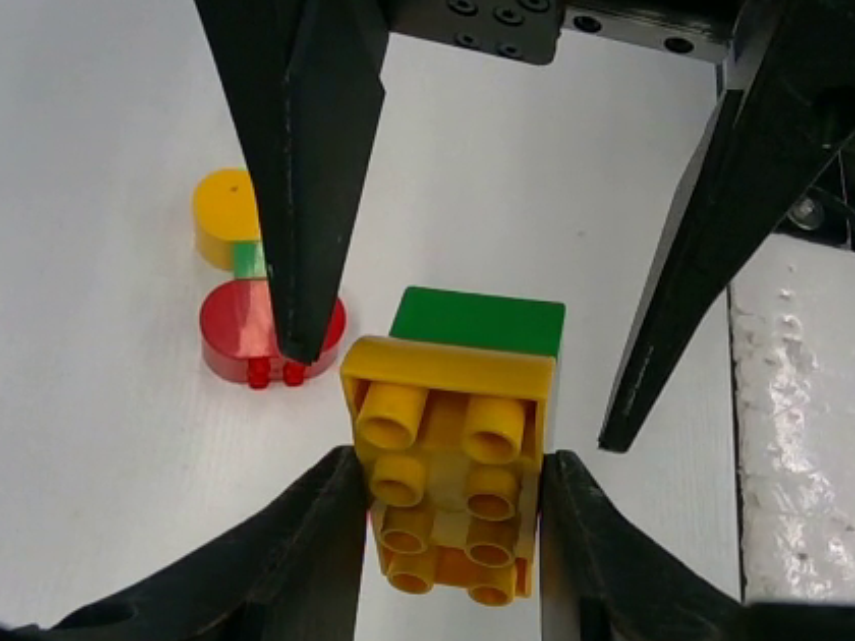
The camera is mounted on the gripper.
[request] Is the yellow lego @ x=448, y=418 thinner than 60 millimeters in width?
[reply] yes
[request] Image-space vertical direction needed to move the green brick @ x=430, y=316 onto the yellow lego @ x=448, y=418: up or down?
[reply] down
